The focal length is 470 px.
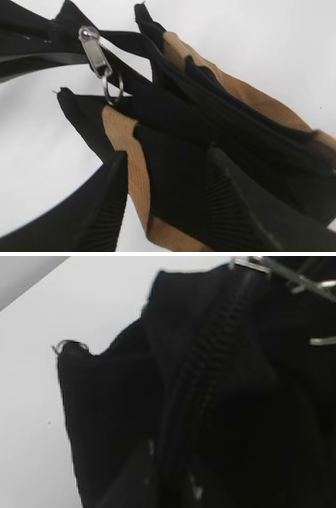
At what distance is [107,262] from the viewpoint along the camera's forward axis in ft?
1.616

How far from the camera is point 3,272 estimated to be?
17.36 inches

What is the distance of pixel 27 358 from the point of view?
1.345ft

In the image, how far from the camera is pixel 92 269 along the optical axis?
486 mm

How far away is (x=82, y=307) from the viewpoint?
449 mm

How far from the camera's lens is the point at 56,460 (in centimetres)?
34.2

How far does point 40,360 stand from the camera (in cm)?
40.9

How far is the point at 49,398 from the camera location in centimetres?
38.0

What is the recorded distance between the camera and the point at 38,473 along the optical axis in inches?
13.25

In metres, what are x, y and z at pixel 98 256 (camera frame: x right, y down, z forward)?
(-0.074, -0.135, 0.500)
